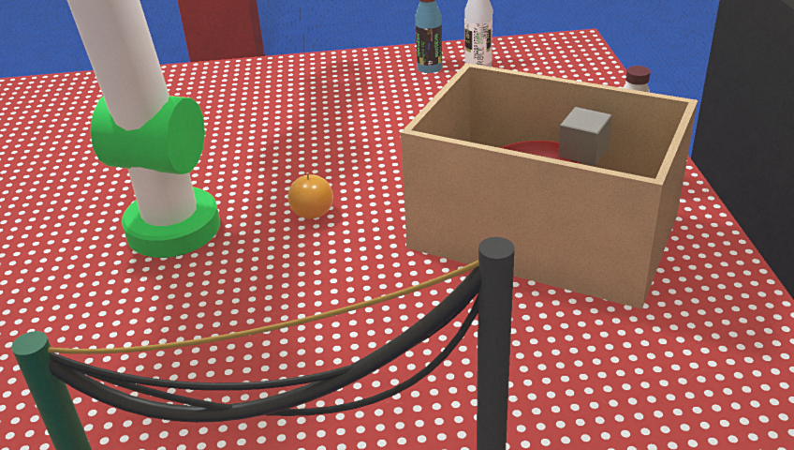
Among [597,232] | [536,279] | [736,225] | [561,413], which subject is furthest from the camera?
[736,225]

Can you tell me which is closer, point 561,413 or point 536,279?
point 561,413

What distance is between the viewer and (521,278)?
101.7 cm

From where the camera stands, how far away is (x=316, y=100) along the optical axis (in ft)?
4.67

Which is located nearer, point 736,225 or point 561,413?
point 561,413

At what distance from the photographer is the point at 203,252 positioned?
42.95 inches

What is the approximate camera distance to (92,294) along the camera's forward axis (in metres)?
1.03

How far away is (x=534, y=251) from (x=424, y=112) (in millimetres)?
212

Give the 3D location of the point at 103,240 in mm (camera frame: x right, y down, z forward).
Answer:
(-394, 21, 1124)

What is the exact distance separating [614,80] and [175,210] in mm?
781

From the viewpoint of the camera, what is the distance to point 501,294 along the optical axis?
0.58 metres

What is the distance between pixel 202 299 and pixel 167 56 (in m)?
2.65

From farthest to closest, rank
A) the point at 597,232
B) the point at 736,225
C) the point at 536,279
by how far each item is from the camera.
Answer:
the point at 736,225
the point at 536,279
the point at 597,232

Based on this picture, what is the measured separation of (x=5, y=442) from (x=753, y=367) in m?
0.78

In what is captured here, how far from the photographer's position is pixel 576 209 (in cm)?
92.8

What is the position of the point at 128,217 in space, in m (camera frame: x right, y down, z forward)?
(-0.353, -0.010, 1.104)

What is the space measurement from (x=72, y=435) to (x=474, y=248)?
1.711 feet

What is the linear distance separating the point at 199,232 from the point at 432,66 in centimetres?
58.4

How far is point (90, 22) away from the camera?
2.960 ft

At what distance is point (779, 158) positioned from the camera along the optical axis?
144.2 cm

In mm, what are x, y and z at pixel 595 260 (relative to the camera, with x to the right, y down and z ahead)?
(226, 40, 954)

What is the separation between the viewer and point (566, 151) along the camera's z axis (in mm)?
1028
